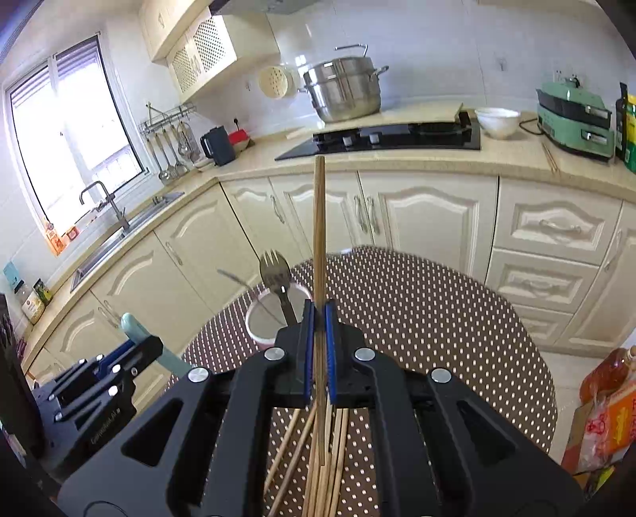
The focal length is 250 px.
> What's the distance from my viewpoint to the spot at pixel column 296, row 283? Tell me briefly.
Somewhere near 27.9 centimetres.
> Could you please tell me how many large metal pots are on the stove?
There is one large metal pot on the stove.
> Would the spot at pixel column 334, row 392 be farther from the viewpoint than the brown polka-dot tablecloth at column 417, row 318? Return a boolean.
False
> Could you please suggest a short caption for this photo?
Robot gripper holding a wooden stick
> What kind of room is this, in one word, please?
Kitchen
> does the spot at pixel column 217, row 142 sit closer to the lens than the spot at pixel column 509, row 202 does
Return a boolean.
False
